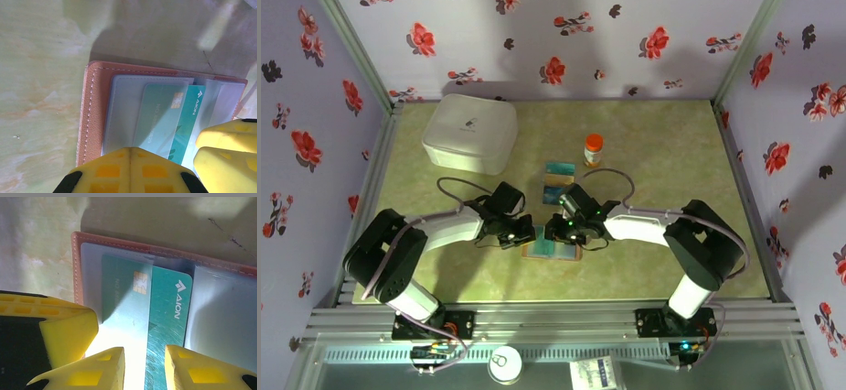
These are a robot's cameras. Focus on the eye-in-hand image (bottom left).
<question>How big is the sideways gap from the hand to the teal credit card at (x=168, y=306), and which way in cm? Round it. Digits only. Positive means right.</question>
<answer>+1</answer>
<question>After going 3.4 centimetres forward, am I still short of the teal credit card at (x=168, y=306)?</question>
<answer>no</answer>
